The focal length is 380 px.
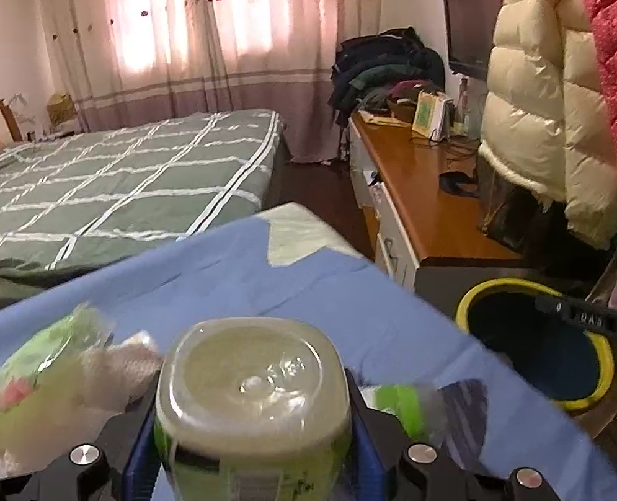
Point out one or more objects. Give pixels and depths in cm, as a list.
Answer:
- blue-covered table (188, 276): 41.2 cm
- green-labelled plastic bottle (250, 438): 7.3 cm

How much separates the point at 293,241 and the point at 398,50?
2449 millimetres

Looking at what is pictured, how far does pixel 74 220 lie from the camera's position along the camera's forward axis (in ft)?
3.332

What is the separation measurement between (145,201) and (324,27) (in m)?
2.305

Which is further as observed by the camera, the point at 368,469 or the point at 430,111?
the point at 430,111

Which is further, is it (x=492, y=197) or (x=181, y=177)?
(x=181, y=177)

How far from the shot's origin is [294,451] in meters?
0.072

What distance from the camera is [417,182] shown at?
118.9 cm

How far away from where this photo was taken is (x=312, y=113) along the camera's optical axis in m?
2.893

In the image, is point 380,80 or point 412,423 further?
point 380,80

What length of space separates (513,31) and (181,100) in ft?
9.583

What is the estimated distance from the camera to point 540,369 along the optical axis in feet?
1.664

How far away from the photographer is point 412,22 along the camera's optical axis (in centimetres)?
247.8

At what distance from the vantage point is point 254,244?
0.461m

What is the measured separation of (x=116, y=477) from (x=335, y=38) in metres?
3.133

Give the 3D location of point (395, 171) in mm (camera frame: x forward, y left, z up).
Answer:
(1285, -305, 275)

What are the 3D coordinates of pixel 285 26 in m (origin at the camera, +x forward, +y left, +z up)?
(2.628, 0.110, 1.769)

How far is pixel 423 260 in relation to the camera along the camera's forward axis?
80.7cm
